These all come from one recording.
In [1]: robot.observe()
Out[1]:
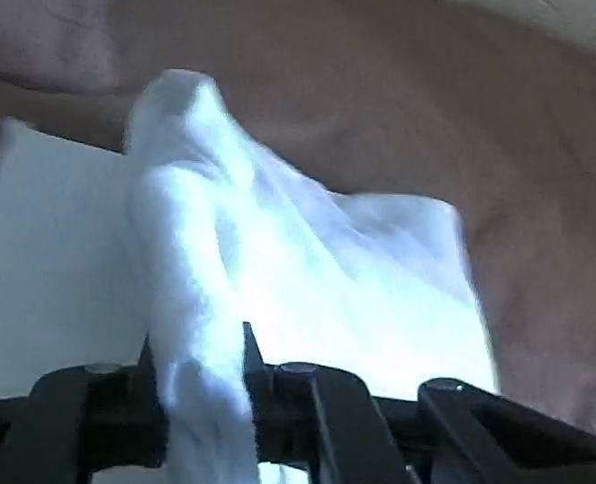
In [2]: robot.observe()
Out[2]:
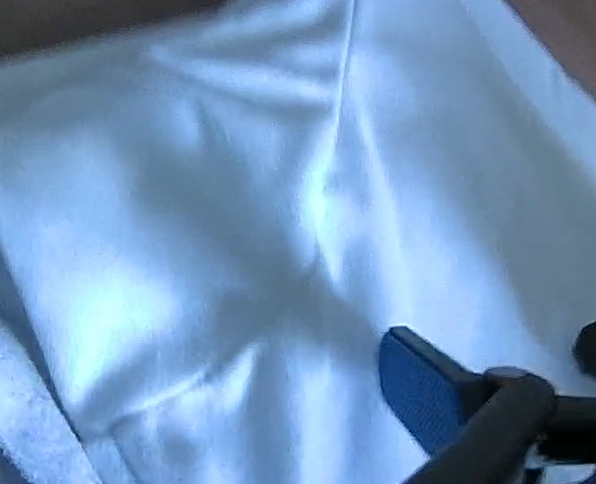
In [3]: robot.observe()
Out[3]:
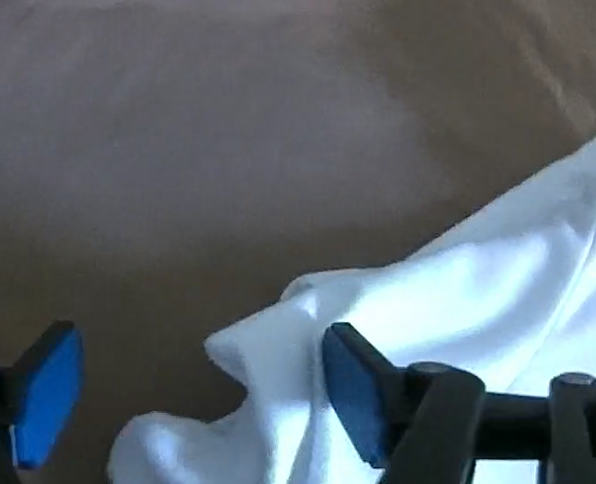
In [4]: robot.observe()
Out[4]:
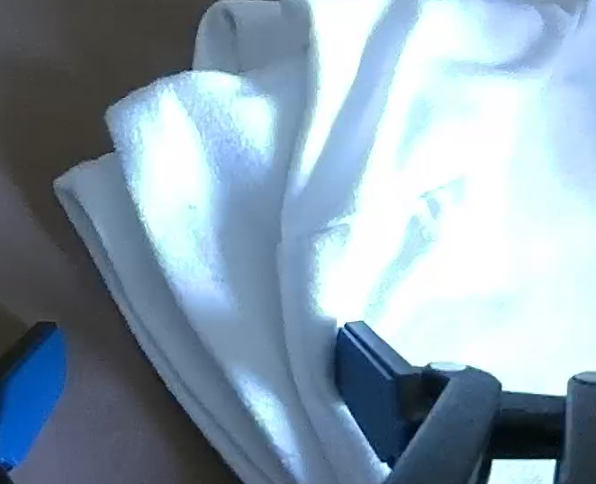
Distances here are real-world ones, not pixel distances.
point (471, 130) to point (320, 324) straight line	0.093 m
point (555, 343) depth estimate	0.201 m
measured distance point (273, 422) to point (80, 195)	0.073 m
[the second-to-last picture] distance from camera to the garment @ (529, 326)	0.189 m
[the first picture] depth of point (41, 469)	0.073 m
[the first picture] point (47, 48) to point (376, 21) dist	0.351 m
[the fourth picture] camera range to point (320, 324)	0.152 m
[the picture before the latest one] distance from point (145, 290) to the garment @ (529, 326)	0.110 m
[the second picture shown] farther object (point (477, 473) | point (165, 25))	point (165, 25)
